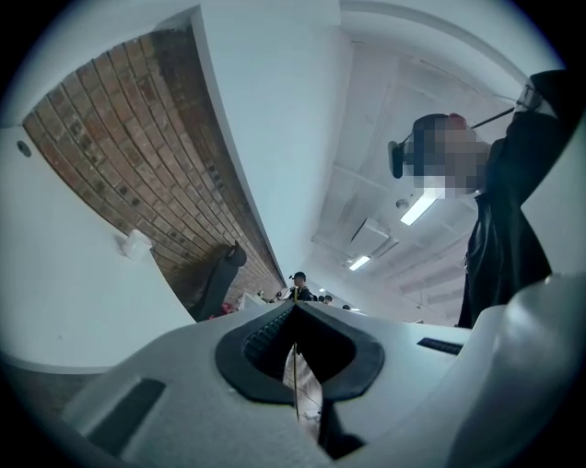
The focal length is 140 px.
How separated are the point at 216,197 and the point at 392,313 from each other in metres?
5.915

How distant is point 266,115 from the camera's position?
0.625 metres

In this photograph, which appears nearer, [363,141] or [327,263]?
[363,141]

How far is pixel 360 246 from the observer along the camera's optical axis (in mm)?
2812

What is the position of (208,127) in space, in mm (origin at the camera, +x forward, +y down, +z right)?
(532, -535, -422)

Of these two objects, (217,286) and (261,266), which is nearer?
(217,286)

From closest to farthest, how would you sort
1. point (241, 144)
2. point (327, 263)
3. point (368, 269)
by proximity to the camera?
point (241, 144)
point (368, 269)
point (327, 263)

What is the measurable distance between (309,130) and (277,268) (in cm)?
218.7

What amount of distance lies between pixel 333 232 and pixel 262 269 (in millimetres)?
2225

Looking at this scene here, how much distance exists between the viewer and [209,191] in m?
0.745

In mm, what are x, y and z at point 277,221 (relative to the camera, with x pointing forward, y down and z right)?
(1446, -131, -159)

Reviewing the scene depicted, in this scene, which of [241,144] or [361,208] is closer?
[241,144]

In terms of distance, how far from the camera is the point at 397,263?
3.256m

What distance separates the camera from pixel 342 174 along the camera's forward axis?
2.202 metres

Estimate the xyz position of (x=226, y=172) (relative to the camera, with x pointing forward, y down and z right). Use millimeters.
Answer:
(782, -385, -418)

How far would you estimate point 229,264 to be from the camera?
3.281 feet

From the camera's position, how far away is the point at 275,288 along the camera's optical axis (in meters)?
3.638

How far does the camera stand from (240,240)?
1278mm

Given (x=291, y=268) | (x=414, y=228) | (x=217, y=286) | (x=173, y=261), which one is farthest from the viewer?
(x=291, y=268)

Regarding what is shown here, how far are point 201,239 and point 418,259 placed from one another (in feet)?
13.458

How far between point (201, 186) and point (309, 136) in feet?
3.243

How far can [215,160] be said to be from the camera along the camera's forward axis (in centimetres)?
67.3

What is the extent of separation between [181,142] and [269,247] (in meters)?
1.388
